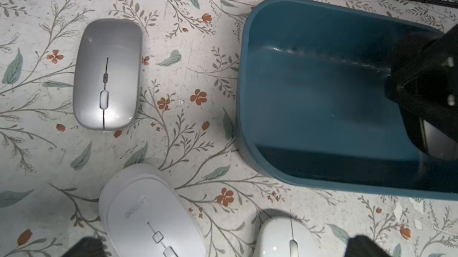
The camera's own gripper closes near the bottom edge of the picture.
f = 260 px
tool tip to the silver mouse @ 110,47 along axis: 17 centimetres
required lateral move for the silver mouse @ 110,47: left
